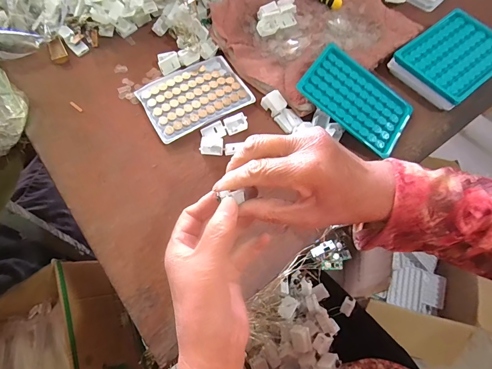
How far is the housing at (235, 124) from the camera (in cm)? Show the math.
Edge pixels: (224, 126), (246, 117)
Actual size: about 2.9 cm
Size in pixels = sqrt((246 - 224)^2 + (126 - 117)^2) = 24 px
Focal length: about 320 px
Depth = focal length * actual size / size in pixels = 320 * 2.9 / 24 = 38.7 cm
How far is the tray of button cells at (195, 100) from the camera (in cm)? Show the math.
Edge pixels: (149, 120), (238, 76)
Actual size: about 12.7 cm
Size in pixels = sqrt((238 - 149)^2 + (120 - 76)^2) = 99 px
Depth = focal length * actual size / size in pixels = 320 * 12.7 / 99 = 41.1 cm
